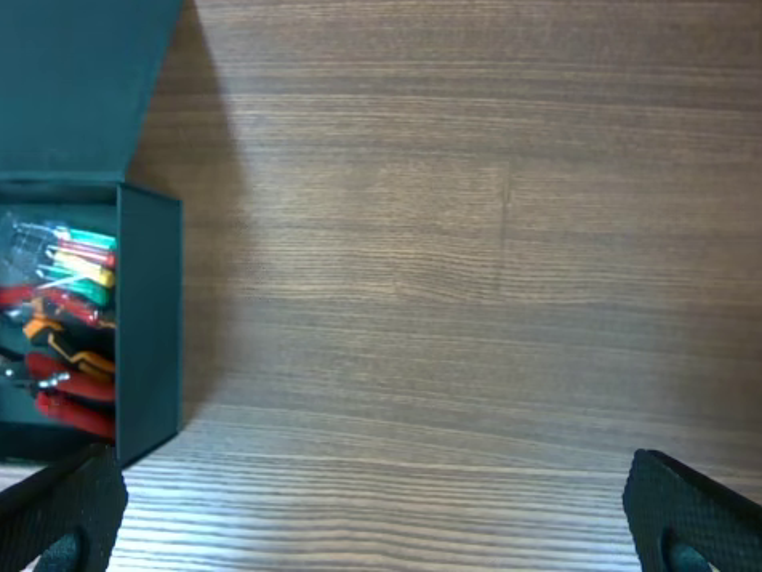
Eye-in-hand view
end-effector offset to the lid near column 13, row 100: Left 0.25 meters, up 0.04 meters, forward 0.29 meters
